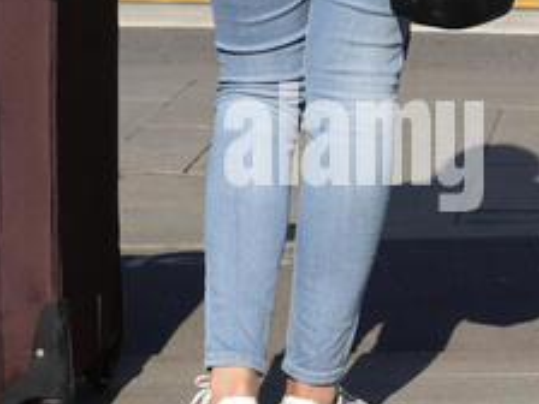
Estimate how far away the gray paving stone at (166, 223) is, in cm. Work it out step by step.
Opposite edges: (121, 228), (203, 225)
Actual span ≈ 22.9 cm
Span in pixels = √((203 - 121)² + (228 - 225)²) = 82 px
Focal length ≈ 2100 px
Depth = focal length × actual span / span in pixels = 2100 × 22.9 / 82 = 586.5 cm
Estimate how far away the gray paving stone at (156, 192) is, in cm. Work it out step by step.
Opposite edges: (120, 193), (202, 195)
Actual span ≈ 24.6 cm
Span in pixels = √((202 - 120)² + (195 - 193)²) = 82 px
Depth = focal length × actual span / span in pixels = 2100 × 24.6 / 82 = 630.0 cm
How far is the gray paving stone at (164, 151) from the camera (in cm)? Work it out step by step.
Opposite edges: (120, 150), (206, 148)
Actual span ≈ 27.9 cm
Span in pixels = √((206 - 120)² + (150 - 148)²) = 86 px
Depth = focal length × actual span / span in pixels = 2100 × 27.9 / 86 = 681.3 cm
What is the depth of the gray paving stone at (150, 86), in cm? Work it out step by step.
Opposite edges: (120, 75), (190, 81)
Actual span ≈ 27.0 cm
Span in pixels = √((190 - 120)² + (81 - 75)²) = 70 px
Depth = focal length × actual span / span in pixels = 2100 × 27.0 / 70 = 810.0 cm
